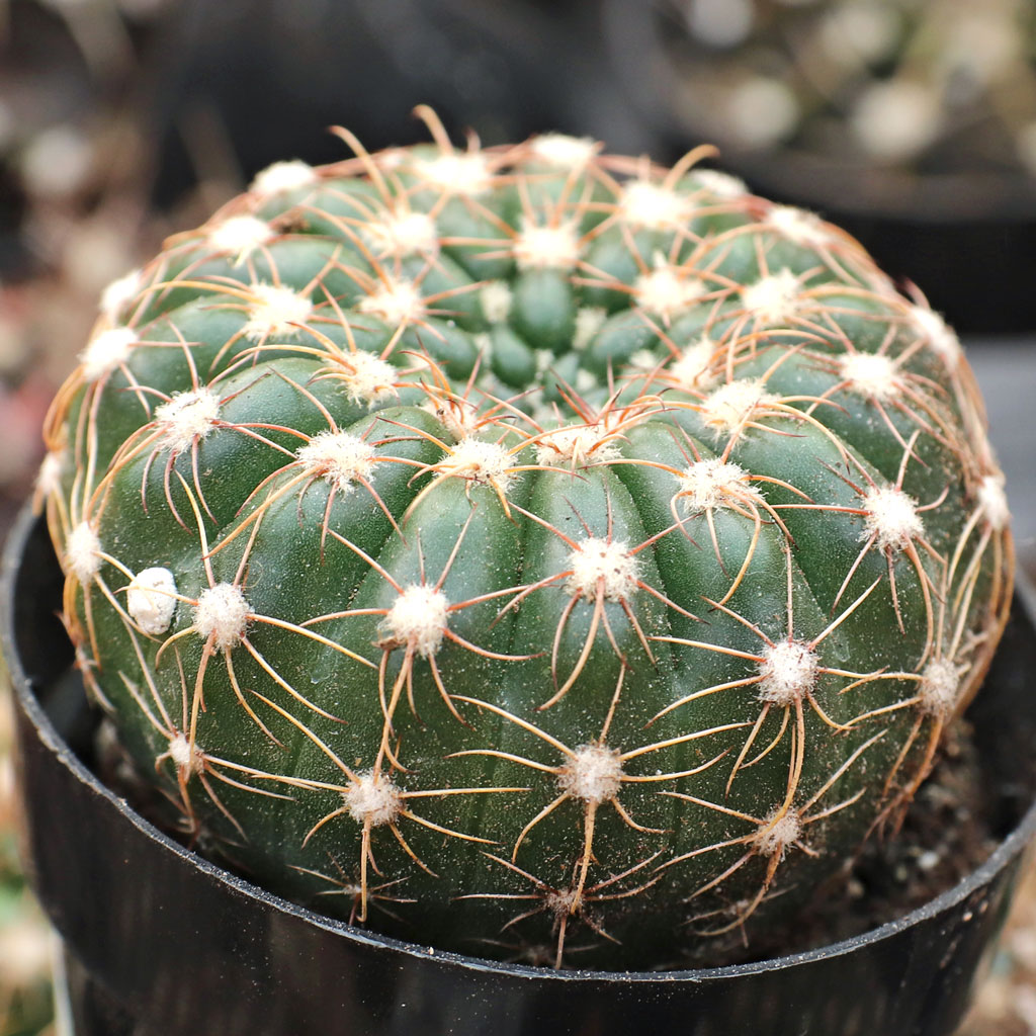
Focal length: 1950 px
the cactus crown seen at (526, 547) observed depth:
169 mm.
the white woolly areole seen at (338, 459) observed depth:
169 mm.
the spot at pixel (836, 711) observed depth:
173 mm.
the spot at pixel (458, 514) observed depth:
168 mm.
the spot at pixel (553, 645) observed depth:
165 mm.
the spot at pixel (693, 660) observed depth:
168 mm.
